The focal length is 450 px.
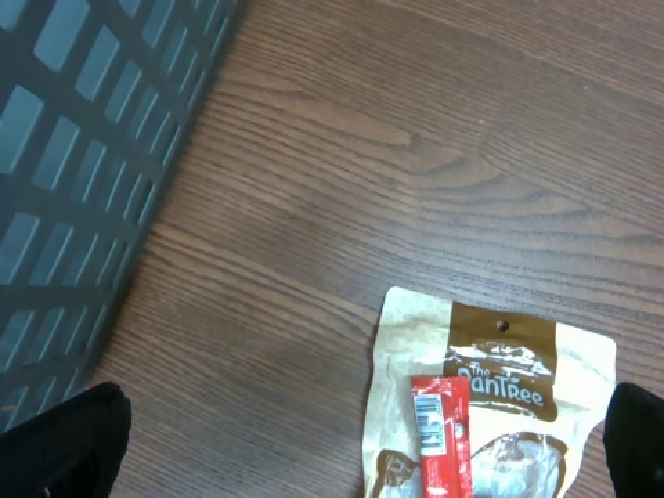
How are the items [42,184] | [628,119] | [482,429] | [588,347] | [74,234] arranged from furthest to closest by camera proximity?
1. [628,119]
2. [588,347]
3. [482,429]
4. [74,234]
5. [42,184]

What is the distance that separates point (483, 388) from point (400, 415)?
53mm

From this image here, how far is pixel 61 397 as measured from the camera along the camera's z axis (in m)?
0.256

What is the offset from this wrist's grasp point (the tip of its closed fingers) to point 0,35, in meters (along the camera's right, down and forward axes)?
(-0.098, -0.094, 0.036)

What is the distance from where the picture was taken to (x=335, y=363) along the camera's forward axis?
291 millimetres

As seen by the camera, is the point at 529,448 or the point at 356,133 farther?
the point at 356,133

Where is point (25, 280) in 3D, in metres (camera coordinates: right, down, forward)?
(-0.119, 0.012, 0.181)

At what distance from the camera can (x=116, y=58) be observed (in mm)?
188

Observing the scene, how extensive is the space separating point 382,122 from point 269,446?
0.743ft

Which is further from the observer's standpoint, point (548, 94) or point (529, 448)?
point (548, 94)

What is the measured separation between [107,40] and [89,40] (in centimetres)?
1.2

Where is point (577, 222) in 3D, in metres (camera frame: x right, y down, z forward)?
(0.169, -0.019, 0.297)

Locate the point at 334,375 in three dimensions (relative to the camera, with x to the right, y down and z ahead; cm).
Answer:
(0.2, 8.2, 29.0)

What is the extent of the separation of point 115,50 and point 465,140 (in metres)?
0.217

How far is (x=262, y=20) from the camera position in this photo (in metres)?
0.322

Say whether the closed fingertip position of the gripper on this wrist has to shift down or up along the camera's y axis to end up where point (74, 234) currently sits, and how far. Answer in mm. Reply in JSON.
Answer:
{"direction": "up", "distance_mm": 40}

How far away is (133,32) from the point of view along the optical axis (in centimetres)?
19.3

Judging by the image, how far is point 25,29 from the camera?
139mm

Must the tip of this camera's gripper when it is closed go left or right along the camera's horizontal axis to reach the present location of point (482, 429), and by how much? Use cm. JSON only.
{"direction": "right", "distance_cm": 8.2}

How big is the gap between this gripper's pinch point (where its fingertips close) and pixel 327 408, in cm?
20.4

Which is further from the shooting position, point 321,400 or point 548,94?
point 548,94

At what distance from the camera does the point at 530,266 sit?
0.294 metres

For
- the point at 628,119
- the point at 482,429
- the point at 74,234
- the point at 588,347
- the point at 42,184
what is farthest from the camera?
the point at 628,119

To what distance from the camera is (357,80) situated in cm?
31.4

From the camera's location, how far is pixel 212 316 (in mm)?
297

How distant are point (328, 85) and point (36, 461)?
0.288 metres

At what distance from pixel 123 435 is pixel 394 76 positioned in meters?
0.284
